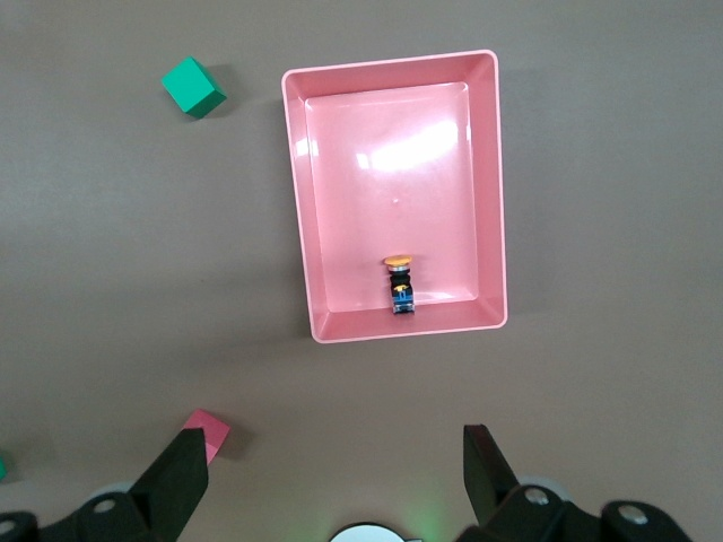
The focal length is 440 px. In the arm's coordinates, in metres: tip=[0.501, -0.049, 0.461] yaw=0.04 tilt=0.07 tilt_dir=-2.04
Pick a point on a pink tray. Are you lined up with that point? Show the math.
Pink tray: at (488, 192)
Spot straight below the gripper: (364, 255)
Offset right in the image ~ 0.157 m
Offset up in the image ~ 0.087 m
Image right, in the arm's axes = (cos(yaw), sin(yaw)) = (cos(0.04), sin(0.04)) = (0.999, 0.040)
Image up, in the arm's axes = (-sin(yaw), cos(yaw)) = (-0.040, 0.999)
Move = offset right * image right + offset up * image up = 0.157 * (0.999, 0.040) + 0.087 * (-0.040, 0.999) = (0.153, 0.093) m
New position = tip + move = (0.501, -0.049) + (0.153, 0.093) = (0.654, 0.044) m
Distance to move = sqrt(0.153**2 + 0.093**2) = 0.179 m
Lined up (within 0.02 m)? 0.179 >= 0.02, so no
